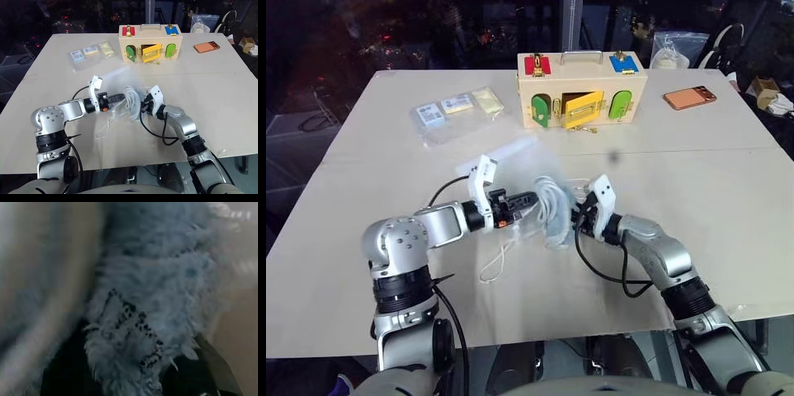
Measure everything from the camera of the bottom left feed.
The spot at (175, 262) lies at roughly 0.068 m from the camera.
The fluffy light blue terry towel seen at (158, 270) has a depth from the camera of 0.067 m.
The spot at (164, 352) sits 0.063 m from the camera.
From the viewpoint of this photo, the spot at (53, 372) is 0.060 m away.
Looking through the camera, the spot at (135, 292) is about 0.065 m away.
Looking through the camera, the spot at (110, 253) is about 0.069 m away.
